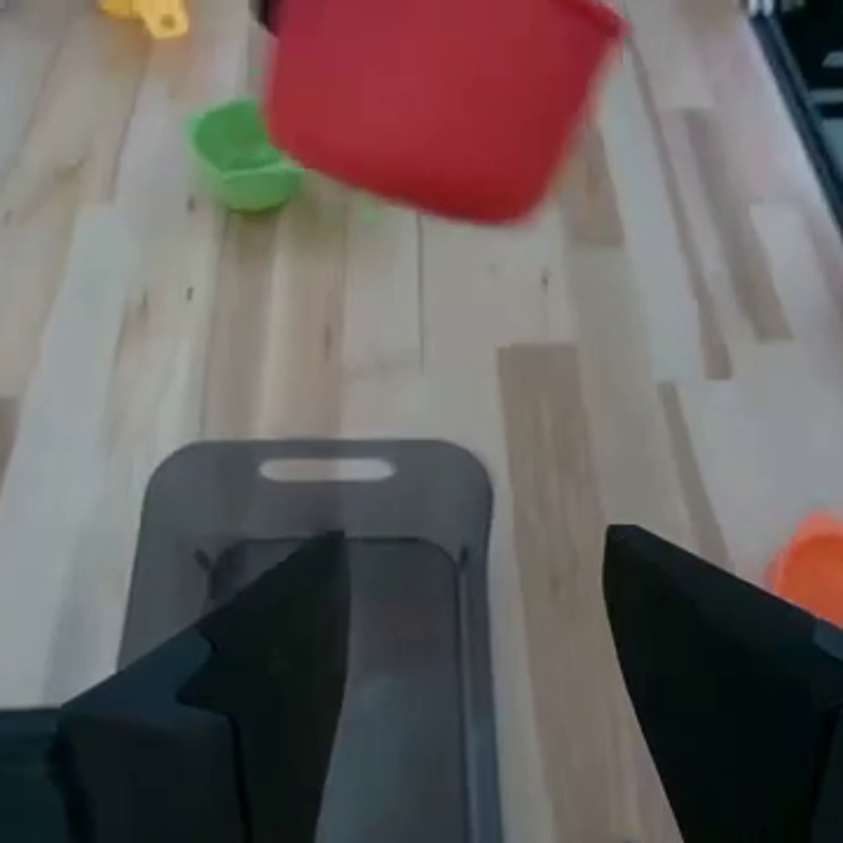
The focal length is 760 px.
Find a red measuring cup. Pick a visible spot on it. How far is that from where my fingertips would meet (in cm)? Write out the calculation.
Where the fingertips would meet: at (476, 562), depth ~ 11.0 cm
Red measuring cup: at (427, 90), depth ~ 16.1 cm
Ahead = object depth - fingertip depth = 16.1 - 11.0 = 5.1 cm
Right of the fingertips ~ -0.5 cm
Down from the fingertips ~ -9.1 cm
Total distance = sqrt(ahead**2 + right**2 + down**2) = sqrt(5.1**2 + (-0.5)**2 + (-9.1)**2) = 10.4 cm
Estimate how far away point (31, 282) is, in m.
0.461
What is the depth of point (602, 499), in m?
0.392
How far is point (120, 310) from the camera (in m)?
0.450
